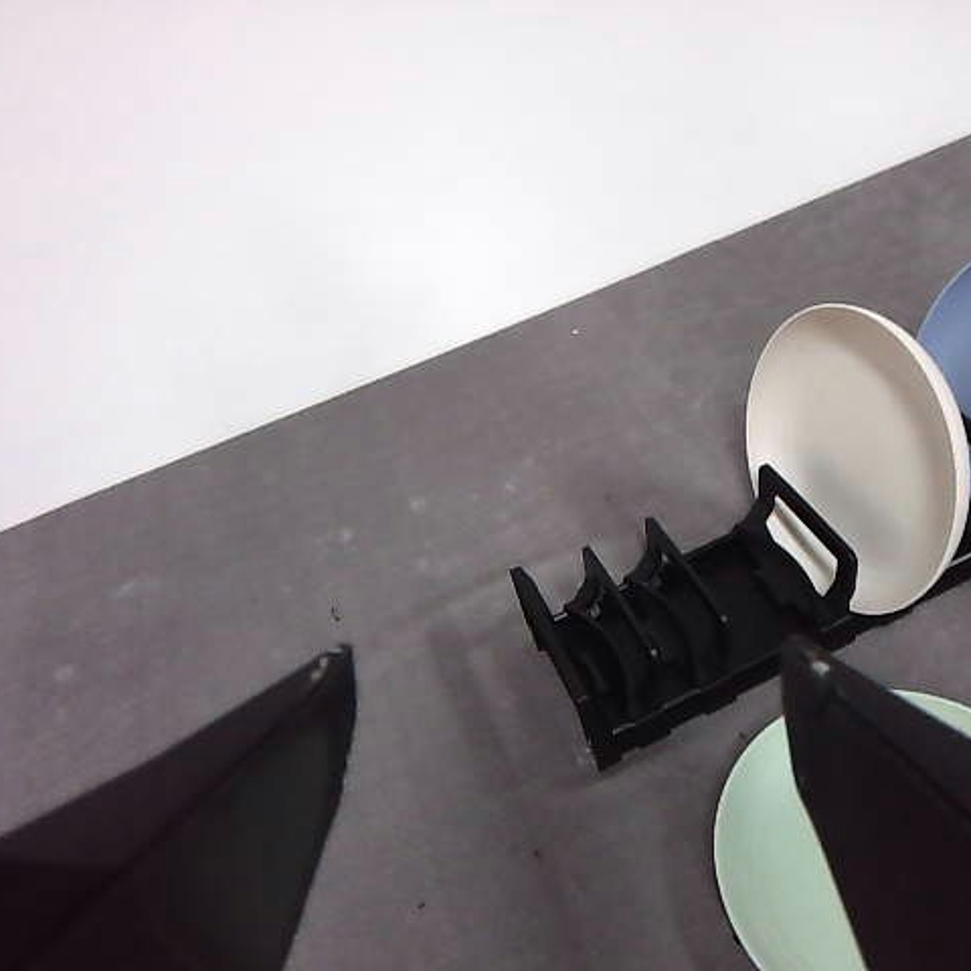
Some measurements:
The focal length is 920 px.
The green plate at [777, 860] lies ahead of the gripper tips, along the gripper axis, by 0.299 m.
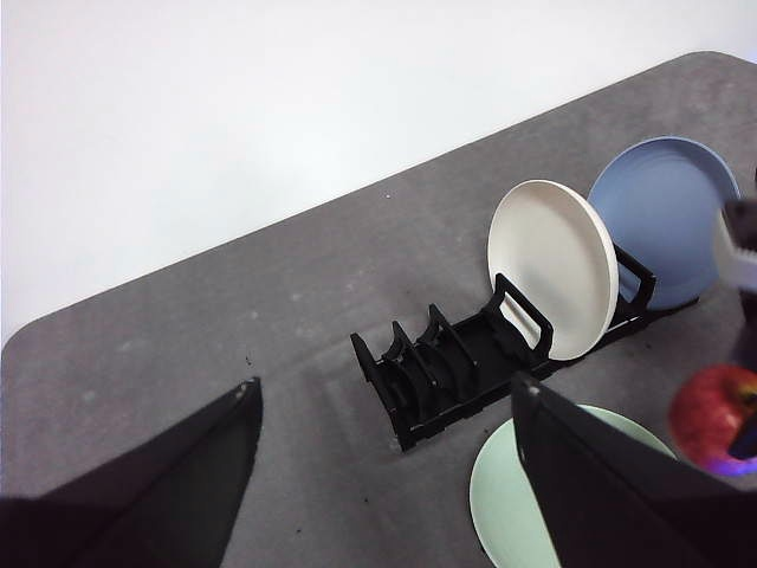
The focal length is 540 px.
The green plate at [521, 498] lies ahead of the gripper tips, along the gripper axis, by 0.303 m.
